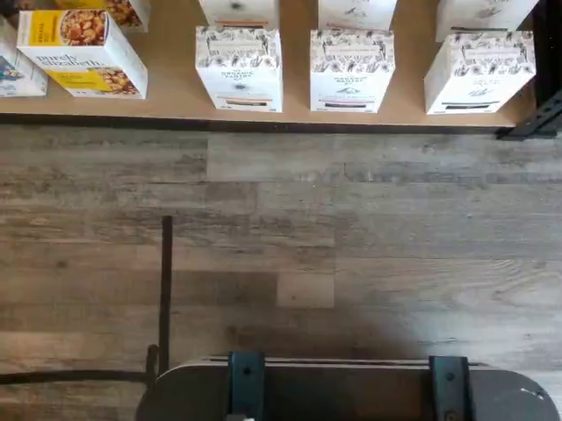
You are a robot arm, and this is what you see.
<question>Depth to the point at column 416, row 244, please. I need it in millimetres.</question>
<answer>980 millimetres</answer>
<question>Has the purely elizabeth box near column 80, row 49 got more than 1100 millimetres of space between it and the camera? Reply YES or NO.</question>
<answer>NO</answer>
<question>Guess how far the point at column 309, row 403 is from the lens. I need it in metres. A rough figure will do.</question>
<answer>0.64 metres</answer>
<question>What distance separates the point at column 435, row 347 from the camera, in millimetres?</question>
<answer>952 millimetres</answer>
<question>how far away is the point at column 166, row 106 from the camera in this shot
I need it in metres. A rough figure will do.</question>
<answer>0.96 metres</answer>
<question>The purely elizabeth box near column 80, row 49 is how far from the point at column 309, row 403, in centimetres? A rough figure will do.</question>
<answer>59 centimetres</answer>
